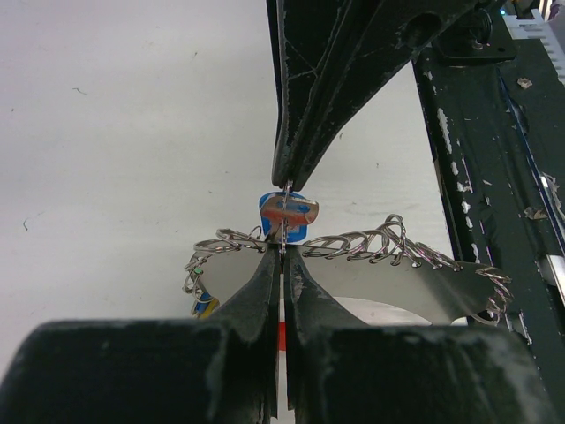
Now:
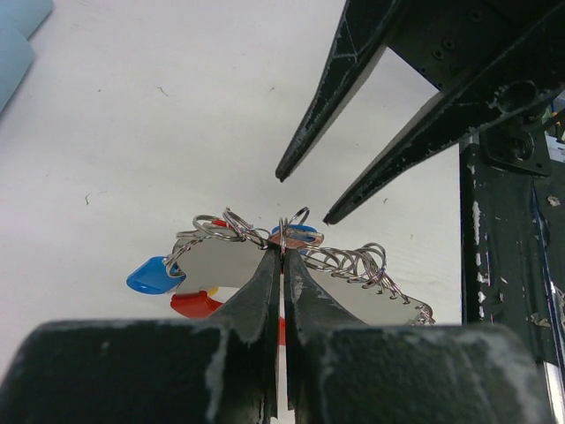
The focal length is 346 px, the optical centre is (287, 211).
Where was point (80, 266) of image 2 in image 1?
[33, 294]
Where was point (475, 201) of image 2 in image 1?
[439, 108]
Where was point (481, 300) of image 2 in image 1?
[466, 210]
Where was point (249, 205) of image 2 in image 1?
[196, 182]
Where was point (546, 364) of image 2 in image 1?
[549, 257]
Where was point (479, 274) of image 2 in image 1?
[459, 183]
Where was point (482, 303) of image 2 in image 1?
[468, 213]
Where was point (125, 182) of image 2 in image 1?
[62, 196]
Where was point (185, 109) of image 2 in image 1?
[108, 102]
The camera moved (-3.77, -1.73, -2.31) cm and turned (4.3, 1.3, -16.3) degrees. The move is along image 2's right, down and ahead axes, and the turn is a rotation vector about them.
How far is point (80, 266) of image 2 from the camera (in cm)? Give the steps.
Same point in image 1: (33, 294)
Lens distortion: small
Corrected for the turn = (33, 294) rotated by (-4.3, -1.3, 16.3) degrees = (0, 244)
Parallax in x = 0 - 80 = -80 px
Pixels from centre = 0 - 287 = -287 px
Depth = (focal length × move right - pixels from centre × move ahead) / parallax = (346 × (-3.77) - (-287) × (-2.31)) / (-80) = (-1304.42 - 662.97) / (-80) = -1967.39 / (-80) = 24.6 cm
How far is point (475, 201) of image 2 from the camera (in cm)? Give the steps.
Same point in image 1: (439, 108)
Lens distortion: small
Corrected for the turn = (439, 108) rotated by (-4.3, -1.3, 16.3) degrees = (446, 180)
Parallax in x = 446 - 475 = -29 px
Pixels from centre = 446 - 287 = 159 px
Depth = (focal length × move right - pixels from centre × move ahead) / parallax = (346 × (-3.77) - 159 × (-2.31)) / (-29) = (-1304.42 - (-367.29)) / (-29) = -937.13 / (-29) = 32.3 cm
